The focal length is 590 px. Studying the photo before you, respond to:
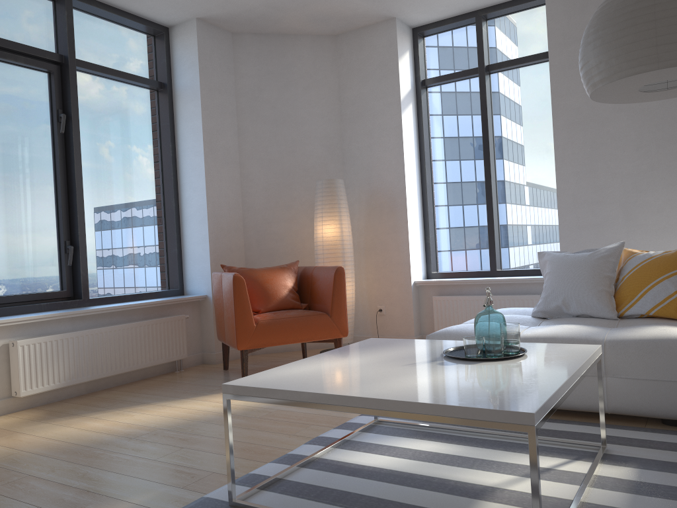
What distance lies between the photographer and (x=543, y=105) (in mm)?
5096

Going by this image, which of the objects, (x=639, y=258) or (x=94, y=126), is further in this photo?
(x=94, y=126)

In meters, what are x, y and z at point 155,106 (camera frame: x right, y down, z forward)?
(-1.64, -1.31, 5.23)

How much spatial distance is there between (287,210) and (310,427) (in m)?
2.86

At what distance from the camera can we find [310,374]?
2172 mm

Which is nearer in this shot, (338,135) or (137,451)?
(137,451)

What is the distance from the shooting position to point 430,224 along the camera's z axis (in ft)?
18.3

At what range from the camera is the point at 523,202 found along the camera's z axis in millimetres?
5212

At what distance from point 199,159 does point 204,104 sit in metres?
0.48

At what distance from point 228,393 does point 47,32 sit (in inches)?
144

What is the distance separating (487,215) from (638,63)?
321cm

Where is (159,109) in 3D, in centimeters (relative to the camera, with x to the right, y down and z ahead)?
(-161, -130, 527)

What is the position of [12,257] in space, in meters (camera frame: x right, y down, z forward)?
(-2.28, 0.03, 4.10)

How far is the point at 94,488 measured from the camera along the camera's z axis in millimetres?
2356

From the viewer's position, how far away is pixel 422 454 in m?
2.49

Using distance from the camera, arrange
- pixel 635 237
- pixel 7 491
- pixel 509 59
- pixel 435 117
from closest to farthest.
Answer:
pixel 7 491, pixel 635 237, pixel 509 59, pixel 435 117

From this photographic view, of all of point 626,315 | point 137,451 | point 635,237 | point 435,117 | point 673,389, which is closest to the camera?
point 673,389

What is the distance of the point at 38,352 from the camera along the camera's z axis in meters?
3.79

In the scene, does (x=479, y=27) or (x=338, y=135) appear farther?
(x=338, y=135)

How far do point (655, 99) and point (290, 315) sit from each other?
2703 mm

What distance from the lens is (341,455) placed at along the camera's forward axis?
8.32ft

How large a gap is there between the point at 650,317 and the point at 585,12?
8.28 ft

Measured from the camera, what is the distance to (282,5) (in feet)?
16.2
